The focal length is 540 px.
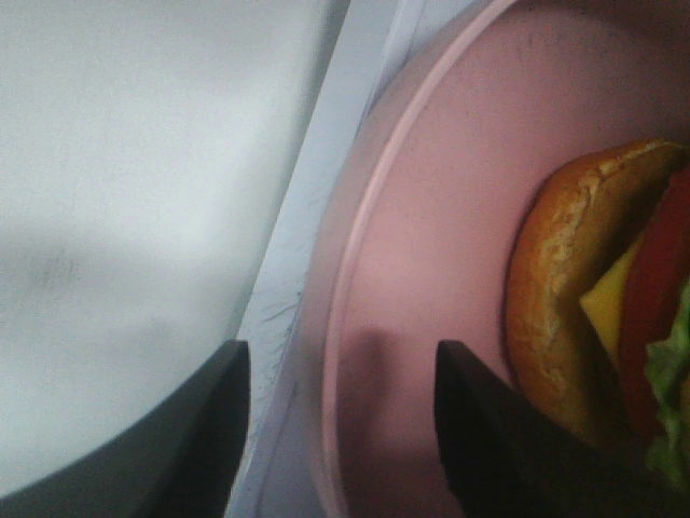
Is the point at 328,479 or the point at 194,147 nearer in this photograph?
the point at 328,479

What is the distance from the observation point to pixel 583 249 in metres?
0.174

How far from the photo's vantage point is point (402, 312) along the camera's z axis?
0.163 meters

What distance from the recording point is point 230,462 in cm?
10.1

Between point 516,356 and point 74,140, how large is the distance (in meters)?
0.153

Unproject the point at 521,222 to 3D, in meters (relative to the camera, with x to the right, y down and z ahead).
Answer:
(0.061, -0.005, 0.187)

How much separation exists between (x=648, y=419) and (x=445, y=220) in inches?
3.15

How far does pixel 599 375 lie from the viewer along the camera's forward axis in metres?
0.183

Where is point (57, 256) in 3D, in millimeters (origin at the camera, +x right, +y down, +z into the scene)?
(-83, 5, 156)

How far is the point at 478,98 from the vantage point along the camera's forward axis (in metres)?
0.160

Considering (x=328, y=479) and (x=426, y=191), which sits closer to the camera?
(x=328, y=479)

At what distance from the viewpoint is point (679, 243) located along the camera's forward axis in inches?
5.80

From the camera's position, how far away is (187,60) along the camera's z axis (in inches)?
6.55

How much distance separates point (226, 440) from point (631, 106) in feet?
0.560

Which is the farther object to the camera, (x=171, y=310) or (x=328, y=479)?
(x=171, y=310)

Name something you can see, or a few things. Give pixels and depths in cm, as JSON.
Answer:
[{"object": "burger", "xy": [577, 313], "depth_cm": 17.5}, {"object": "pinkish-red plate", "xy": [431, 194], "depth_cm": 16.2}]

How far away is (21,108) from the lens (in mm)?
144

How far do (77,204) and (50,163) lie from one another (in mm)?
13
